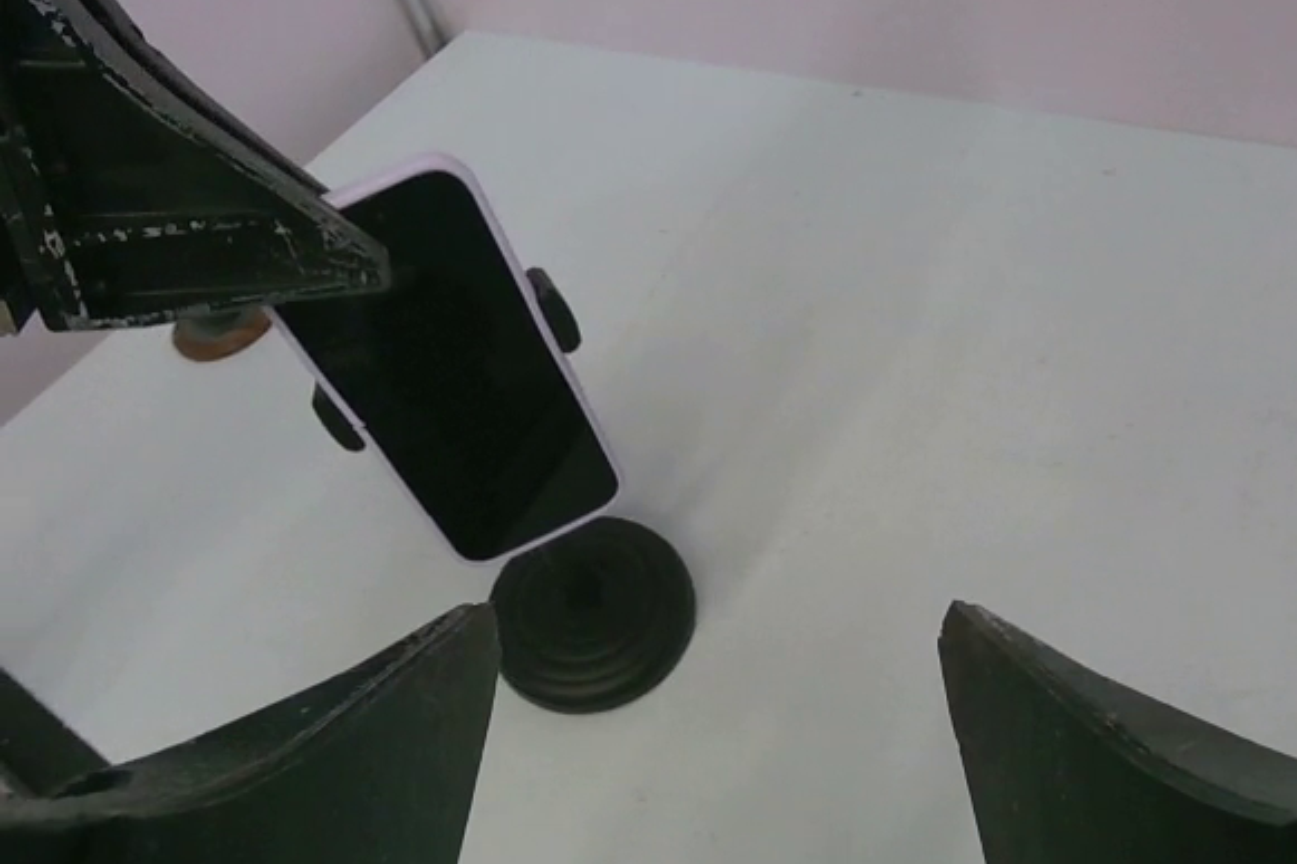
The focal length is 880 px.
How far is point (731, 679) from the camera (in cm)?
44.1
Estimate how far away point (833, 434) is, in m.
0.513
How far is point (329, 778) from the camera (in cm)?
8.8
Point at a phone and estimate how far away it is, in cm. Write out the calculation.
Pixel: (447, 360)
Edge pixels: (348, 196), (534, 540)
Size in the image = sqrt((534 - 348)**2 + (540 - 196)**2) = 391 px
Physical size ~ 13.9 cm
Depth = focal length * physical size / size in the image = 880 * 13.9 / 391 = 31.3 cm
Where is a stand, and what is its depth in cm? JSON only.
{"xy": [592, 621], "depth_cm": 45.3}
